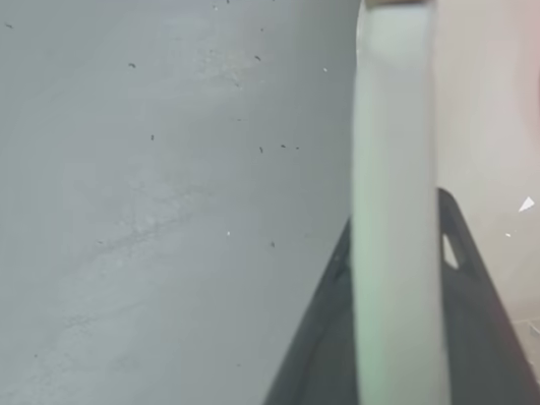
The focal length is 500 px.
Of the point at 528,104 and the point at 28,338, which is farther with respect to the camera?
the point at 28,338

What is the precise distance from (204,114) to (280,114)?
0.035 meters

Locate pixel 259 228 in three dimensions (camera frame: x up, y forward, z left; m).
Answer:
(-0.013, 0.268, 0.004)

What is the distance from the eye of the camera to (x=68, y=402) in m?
0.305

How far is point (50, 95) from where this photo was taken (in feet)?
0.864

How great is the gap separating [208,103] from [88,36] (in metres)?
0.060

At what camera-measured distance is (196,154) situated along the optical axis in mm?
262

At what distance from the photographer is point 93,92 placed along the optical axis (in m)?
0.260

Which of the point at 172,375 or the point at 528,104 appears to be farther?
the point at 172,375

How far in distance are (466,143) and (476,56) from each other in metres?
0.044

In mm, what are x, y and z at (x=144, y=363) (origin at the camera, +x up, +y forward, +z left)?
(-84, 294, 63)

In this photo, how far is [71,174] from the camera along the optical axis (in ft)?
0.897

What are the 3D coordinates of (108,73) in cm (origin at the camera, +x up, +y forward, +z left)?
(6.0, 25.7, 7.3)

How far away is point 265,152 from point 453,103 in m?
0.096

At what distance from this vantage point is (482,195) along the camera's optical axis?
244 millimetres

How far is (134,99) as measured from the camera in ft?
0.850

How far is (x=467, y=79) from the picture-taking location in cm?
22.6

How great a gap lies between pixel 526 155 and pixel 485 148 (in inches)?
0.96

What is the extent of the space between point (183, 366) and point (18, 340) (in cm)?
8.2

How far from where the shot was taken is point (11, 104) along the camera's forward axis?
26.7 centimetres
